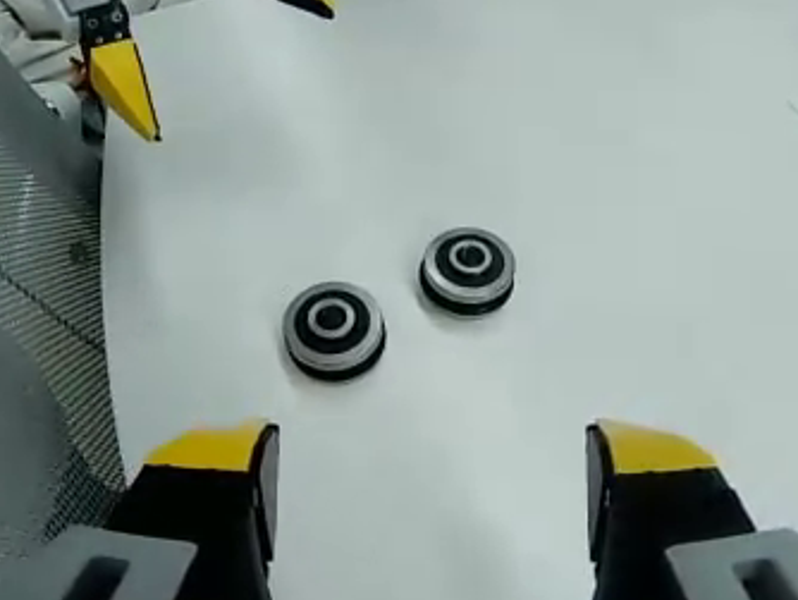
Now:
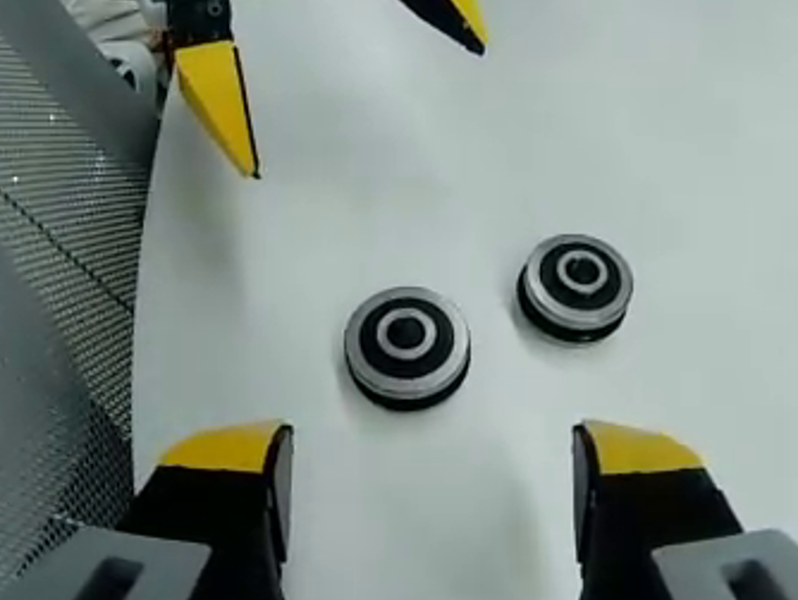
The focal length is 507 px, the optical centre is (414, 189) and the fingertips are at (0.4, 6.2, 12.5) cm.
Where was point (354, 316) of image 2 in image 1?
[289, 308]
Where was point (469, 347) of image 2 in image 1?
[383, 325]
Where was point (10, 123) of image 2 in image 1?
out of view
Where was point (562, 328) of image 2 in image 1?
[458, 304]
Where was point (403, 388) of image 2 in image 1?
[333, 361]
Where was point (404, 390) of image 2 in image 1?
[335, 363]
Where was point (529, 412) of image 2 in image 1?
[441, 376]
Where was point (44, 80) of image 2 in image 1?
out of view
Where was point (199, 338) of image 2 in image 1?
[159, 339]
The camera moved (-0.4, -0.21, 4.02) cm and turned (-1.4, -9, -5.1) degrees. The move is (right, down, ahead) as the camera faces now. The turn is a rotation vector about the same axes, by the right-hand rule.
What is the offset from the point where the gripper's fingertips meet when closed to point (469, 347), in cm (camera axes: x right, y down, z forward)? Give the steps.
Match in image 1: (383, 325)
Lens distortion: small
Corrected for the turn = (383, 325) rotated by (1.4, 9, 5.1) degrees = (451, 312)
Shift in y = 312 - 347 = -35 px
Pixels from centre = 312 - 189 = 123 px
Depth = (focal length · move down - pixels from centre · move ahead) / shift = (507 · (-0.21) - 123 · 4.02) / (-35) = (-106.47 - 494.46) / (-35) = -600.93 / (-35) = 17.2 cm
Right of the camera ≈ 1.9 cm
Down from the camera ≈ 5.6 cm
From the fingertips = (right, down, depth) - fingertips = (1.9, 5.6, 17.2) - (0.4, 6.2, 12.5) = (1.5, -0.6, 4.7) cm
Is that point where the fingertips would close? no
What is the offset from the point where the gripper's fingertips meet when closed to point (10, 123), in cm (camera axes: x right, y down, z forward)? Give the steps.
Match in image 1: out of view, so can't triangulate
Estimated depth ≈ 19.7 cm
Right of the camera ≈ -20.7 cm
Down from the camera ≈ -3.4 cm
From the fingertips = (right, down, depth) - fingertips = (-20.7, -3.4, 19.7) - (0.4, 6.2, 12.5) = (-21.1, -9.6, 7.2) cm
Is that point where the fingertips would close? no
